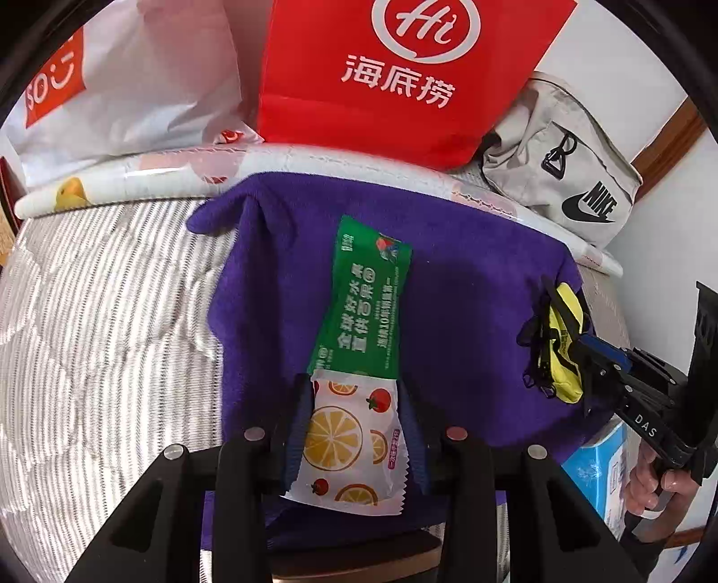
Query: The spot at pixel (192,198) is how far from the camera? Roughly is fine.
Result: 0.18 m
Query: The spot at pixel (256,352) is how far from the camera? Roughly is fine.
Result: 0.13 m
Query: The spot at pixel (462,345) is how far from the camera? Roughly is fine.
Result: 0.19 m
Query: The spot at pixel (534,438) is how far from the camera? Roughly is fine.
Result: 0.17 m
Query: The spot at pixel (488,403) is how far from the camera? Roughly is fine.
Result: 0.17 m
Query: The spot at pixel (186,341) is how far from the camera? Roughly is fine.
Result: 0.14 m
